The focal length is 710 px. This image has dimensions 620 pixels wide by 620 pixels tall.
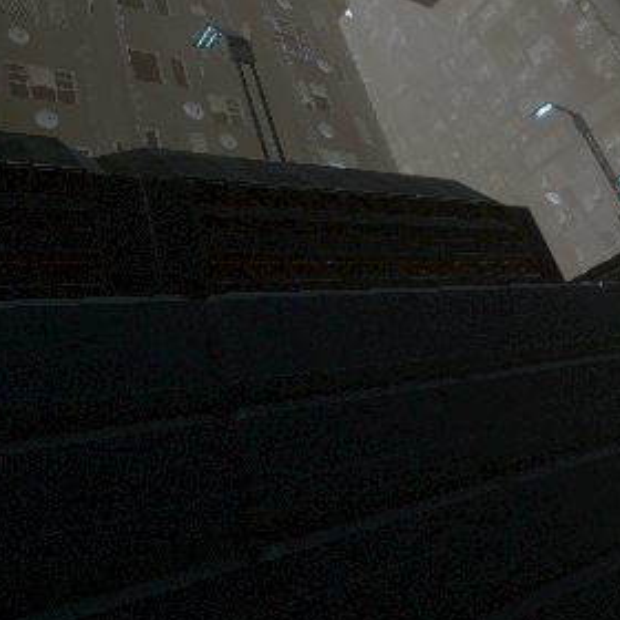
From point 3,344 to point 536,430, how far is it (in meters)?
5.11

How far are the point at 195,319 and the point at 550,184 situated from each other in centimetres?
5491

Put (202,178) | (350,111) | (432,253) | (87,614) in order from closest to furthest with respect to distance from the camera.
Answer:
(87,614)
(202,178)
(432,253)
(350,111)

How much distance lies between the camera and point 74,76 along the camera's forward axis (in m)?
20.4

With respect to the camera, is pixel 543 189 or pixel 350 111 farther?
pixel 543 189

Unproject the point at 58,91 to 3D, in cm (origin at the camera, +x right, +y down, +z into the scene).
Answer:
(-745, -648, 1995)

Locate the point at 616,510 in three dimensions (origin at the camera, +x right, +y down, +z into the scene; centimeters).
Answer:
(301, 188, 758)

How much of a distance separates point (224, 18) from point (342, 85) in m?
5.56

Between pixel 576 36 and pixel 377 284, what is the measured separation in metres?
53.5

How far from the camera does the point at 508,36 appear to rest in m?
57.9

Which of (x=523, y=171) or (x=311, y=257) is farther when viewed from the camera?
(x=523, y=171)

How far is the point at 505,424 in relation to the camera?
7176 mm

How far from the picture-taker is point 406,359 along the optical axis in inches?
266

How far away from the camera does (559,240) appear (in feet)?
182

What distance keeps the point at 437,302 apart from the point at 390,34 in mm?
64827

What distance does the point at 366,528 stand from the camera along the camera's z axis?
5.78m

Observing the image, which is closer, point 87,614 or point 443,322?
point 87,614

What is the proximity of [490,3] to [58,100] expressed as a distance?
157ft

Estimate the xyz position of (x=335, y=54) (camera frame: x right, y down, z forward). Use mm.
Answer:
(1099, -10944, 28723)

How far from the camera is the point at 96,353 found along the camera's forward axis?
198 inches

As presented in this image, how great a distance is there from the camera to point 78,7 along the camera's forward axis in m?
21.5

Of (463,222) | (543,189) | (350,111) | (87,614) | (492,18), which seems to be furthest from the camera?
(492,18)

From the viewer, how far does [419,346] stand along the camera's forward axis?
693 centimetres
